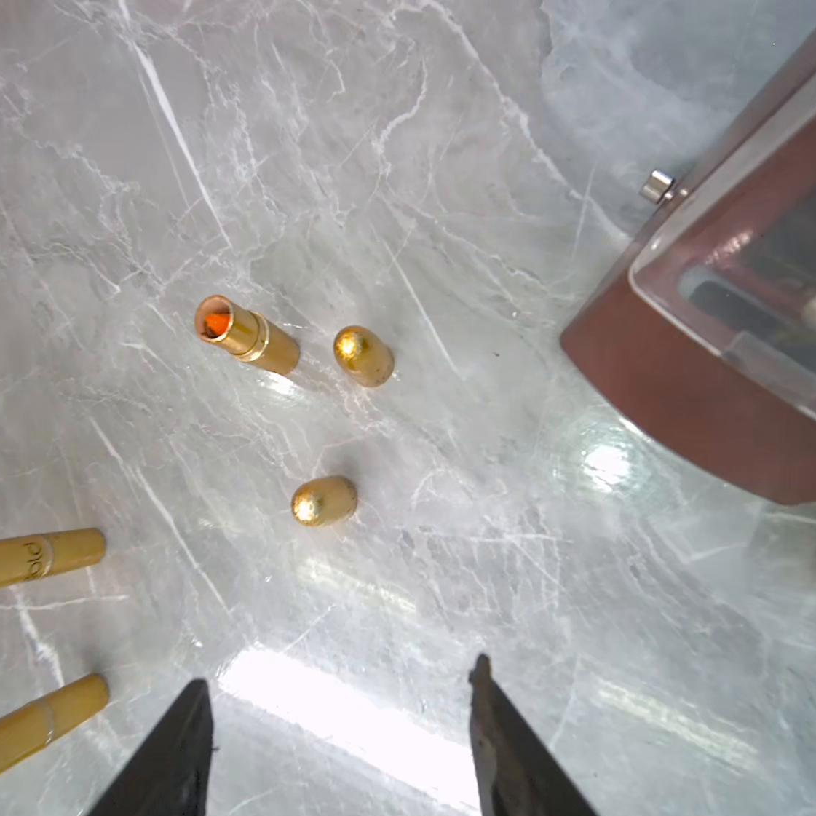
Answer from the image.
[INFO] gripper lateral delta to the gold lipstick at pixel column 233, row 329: left by 0.04 m
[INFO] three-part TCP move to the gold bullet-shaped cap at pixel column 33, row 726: left by 0.13 m; down by 0.11 m; forward by 0.07 m
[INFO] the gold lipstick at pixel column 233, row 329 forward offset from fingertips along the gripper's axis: 0.11 m
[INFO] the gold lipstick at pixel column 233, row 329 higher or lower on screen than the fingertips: higher
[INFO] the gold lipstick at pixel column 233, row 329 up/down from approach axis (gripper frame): up by 0.04 m
